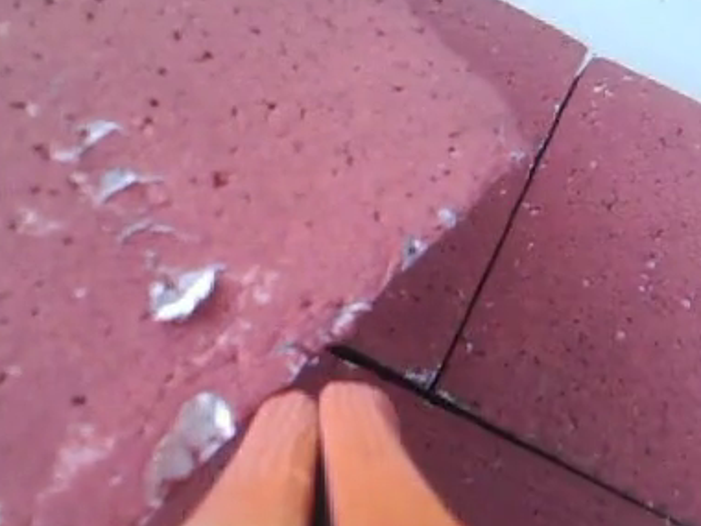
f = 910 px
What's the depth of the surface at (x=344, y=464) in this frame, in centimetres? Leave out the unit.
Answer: 9.6
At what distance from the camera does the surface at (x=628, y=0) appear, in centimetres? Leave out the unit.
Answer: 33.8
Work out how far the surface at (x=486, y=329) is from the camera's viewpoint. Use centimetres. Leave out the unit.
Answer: 25.8
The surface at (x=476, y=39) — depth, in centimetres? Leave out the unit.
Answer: 27.2
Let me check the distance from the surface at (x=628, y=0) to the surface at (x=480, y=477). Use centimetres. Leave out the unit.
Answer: 19.1
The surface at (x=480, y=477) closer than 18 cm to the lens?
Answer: no
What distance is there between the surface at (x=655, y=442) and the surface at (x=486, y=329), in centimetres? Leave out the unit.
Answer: 5.5
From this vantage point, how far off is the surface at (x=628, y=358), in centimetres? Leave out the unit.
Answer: 26.1
